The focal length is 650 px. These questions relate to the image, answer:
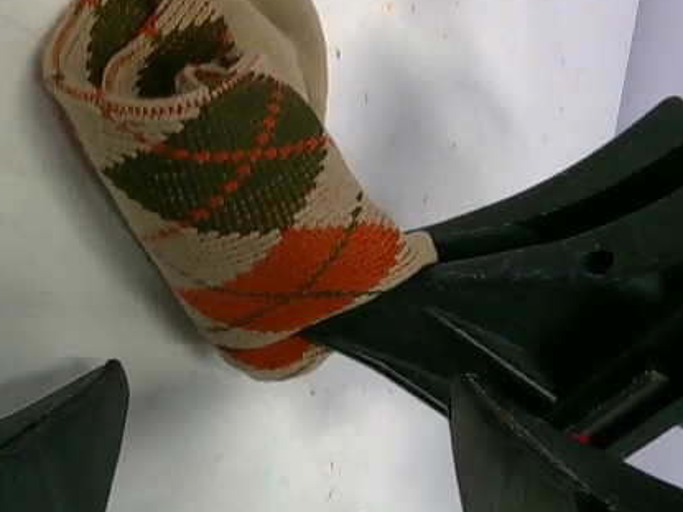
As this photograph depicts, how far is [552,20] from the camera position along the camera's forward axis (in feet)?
1.544

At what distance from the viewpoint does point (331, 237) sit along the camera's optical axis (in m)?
0.148

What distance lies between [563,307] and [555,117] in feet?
1.245

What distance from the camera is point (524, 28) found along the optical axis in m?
0.419

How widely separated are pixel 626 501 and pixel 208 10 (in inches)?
4.88

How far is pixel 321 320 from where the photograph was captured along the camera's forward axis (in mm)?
168

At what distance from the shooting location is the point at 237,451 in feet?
0.706

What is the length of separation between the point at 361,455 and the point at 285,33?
200 millimetres

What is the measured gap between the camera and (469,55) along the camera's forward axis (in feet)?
1.135

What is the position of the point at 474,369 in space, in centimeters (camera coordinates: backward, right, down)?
(-18.3, 3.8, 3.2)

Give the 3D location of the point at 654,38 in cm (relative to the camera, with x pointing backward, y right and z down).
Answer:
(-79.5, 36.9, -25.5)

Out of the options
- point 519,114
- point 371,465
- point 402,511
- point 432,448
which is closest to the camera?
point 371,465

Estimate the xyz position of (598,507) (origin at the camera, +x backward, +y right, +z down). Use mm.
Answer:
(-74, 30, 29)

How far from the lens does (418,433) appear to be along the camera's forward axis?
36.2 centimetres

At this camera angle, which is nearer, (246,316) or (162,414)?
(246,316)

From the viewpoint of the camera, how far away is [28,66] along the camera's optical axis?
13.5 cm

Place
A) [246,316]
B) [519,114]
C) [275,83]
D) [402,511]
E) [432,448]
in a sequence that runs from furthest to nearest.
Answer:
[519,114] > [432,448] > [402,511] > [246,316] > [275,83]

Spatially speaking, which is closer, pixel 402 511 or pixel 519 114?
pixel 402 511

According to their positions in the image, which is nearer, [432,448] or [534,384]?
[534,384]

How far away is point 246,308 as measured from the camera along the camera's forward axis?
0.513ft

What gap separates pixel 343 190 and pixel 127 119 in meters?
0.049

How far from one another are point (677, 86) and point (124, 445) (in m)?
0.792

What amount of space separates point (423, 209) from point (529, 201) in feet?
0.445
